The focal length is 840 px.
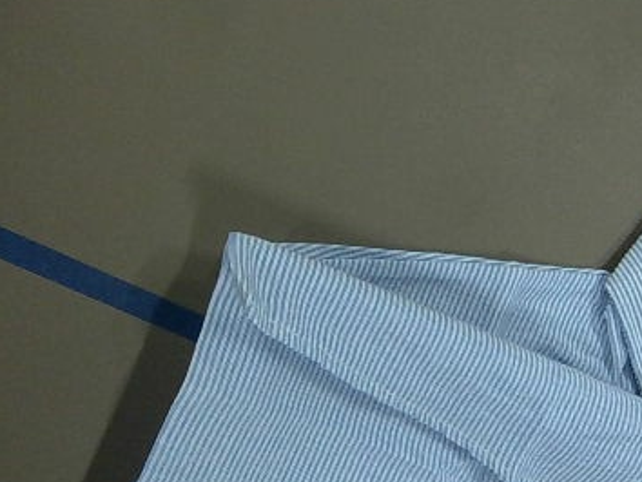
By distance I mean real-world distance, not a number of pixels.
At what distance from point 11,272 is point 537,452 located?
0.211 m

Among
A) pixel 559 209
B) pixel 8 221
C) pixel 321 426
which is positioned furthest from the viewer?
pixel 559 209

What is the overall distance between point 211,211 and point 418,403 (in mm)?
107

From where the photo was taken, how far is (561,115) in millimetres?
350

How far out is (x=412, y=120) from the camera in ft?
1.093

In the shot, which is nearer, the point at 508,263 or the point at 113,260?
the point at 113,260

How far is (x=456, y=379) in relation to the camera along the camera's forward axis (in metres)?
0.324

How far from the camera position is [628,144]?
14.14 inches

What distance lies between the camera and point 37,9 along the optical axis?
29.7cm

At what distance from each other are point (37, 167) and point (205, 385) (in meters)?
0.096

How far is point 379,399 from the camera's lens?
0.323 meters

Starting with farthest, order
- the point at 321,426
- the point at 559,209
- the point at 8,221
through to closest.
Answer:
the point at 559,209 > the point at 321,426 > the point at 8,221

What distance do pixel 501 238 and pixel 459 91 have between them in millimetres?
63

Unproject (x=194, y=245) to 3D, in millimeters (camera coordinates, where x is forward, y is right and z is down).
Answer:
(315, -46, 1)

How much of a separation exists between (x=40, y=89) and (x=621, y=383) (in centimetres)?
26.1

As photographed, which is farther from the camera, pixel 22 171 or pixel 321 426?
pixel 321 426

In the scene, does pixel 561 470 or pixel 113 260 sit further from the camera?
pixel 561 470

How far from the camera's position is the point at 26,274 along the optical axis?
302 millimetres

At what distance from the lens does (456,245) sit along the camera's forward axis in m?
0.341

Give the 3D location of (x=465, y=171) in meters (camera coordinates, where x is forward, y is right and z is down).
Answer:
(0.340, 0.059, -0.028)

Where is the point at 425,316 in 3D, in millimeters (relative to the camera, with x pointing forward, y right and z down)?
(314, 39, 28)

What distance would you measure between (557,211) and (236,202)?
0.137 metres

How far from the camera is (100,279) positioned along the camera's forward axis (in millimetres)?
308
